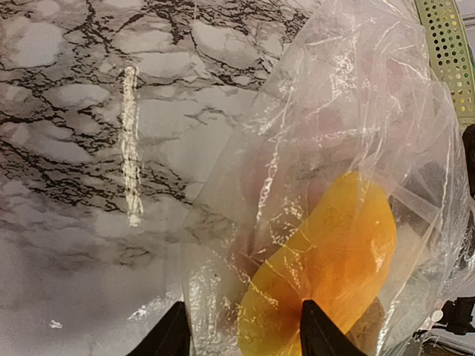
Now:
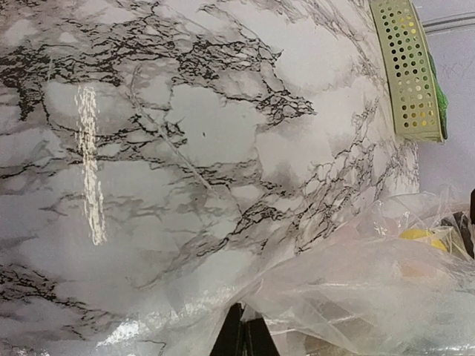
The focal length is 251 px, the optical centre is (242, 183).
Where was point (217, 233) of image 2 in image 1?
[312, 163]
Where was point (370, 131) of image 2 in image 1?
hidden
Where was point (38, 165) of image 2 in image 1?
[186, 80]
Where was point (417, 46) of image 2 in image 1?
[457, 37]
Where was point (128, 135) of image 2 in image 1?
[255, 72]
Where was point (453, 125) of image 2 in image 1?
out of view
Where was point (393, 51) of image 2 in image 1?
[435, 41]
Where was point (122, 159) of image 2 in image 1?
[251, 88]
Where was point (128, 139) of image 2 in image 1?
[255, 75]
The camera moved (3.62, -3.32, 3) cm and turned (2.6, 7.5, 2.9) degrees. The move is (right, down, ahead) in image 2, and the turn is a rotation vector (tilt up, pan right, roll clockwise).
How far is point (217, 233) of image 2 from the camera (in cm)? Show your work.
In image 1: (312, 163)
Lens distortion: small
Without the rotation = (312, 163) rotated by (-2.6, -7.5, -2.9) degrees = (277, 172)
Parallax in y = 172 - 233 = -61 px
Pixels from centre = 172 - 183 = -11 px
Depth = (focal length * move down - pixels from centre * move ahead) / parallax = (251 * (-3.32) - (-11) * 3) / (-61) = (-833.32 - (-33)) / (-61) = -800.32 / (-61) = 13.1 cm
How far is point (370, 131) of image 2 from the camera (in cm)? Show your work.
In image 1: hidden, so can't triangulate
Depth by eye ~ 28.2 cm
